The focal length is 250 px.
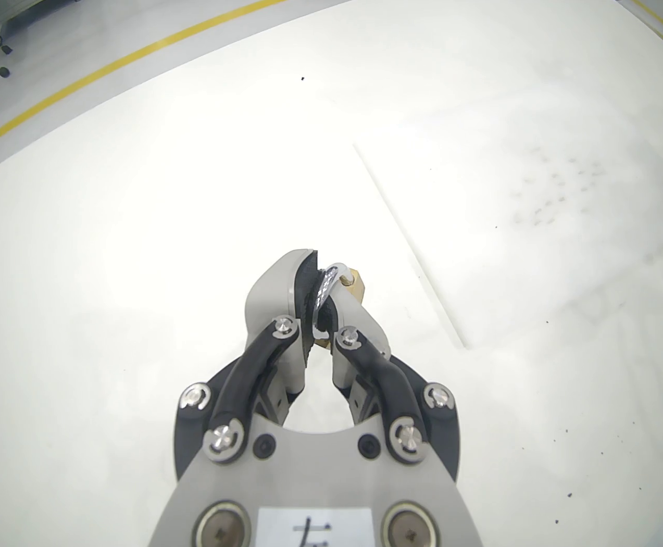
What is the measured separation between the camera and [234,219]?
0.661 ft

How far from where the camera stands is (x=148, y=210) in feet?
0.66

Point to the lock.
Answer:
[358, 283]

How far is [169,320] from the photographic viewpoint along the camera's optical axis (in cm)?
17.8

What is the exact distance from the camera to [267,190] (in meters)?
0.21

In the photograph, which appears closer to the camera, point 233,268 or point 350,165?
point 233,268

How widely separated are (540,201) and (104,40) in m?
2.40

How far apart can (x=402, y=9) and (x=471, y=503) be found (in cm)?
48.9

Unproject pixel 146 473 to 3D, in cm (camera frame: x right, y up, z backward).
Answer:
(-12.4, -13.5, -15.1)

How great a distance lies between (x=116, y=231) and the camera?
7.66 inches

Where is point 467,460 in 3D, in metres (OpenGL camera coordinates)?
(0.093, -0.128, -0.164)

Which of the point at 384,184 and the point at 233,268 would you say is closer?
the point at 233,268

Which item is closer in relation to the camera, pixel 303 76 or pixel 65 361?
pixel 65 361

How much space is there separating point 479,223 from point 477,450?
0.17 meters

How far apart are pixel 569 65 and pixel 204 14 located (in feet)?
6.74

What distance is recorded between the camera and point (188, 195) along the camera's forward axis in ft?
0.68

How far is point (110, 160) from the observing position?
21.2 centimetres

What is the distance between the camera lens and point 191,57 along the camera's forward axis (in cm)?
127.2
